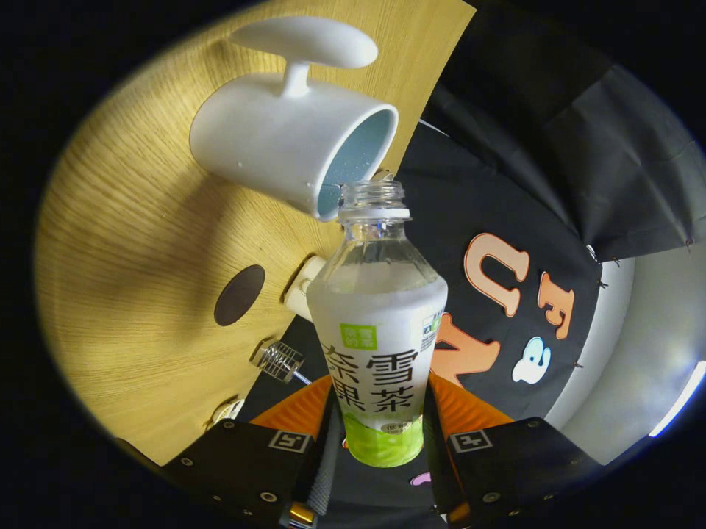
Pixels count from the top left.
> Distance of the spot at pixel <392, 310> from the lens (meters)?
0.074 m
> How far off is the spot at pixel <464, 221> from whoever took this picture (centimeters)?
78.3 cm
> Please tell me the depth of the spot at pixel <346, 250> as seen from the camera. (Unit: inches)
3.7 in
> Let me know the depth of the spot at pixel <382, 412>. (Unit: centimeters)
9.5 cm
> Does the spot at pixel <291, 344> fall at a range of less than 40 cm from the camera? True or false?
false
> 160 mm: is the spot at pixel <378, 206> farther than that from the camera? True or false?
false
